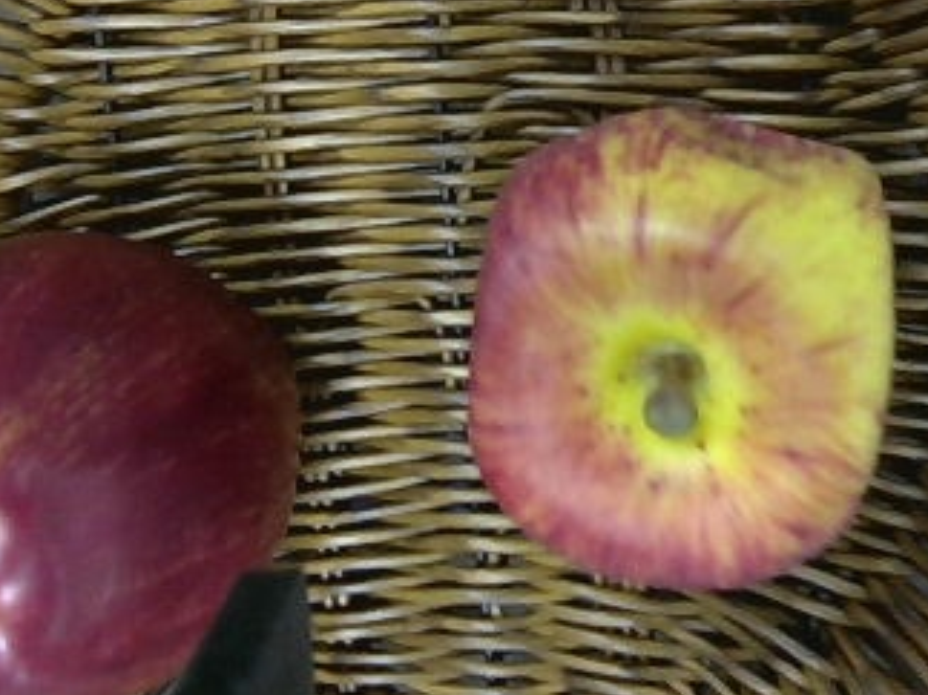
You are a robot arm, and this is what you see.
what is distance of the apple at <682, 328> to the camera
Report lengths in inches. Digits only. 7.0
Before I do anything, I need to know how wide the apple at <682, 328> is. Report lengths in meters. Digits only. 0.056
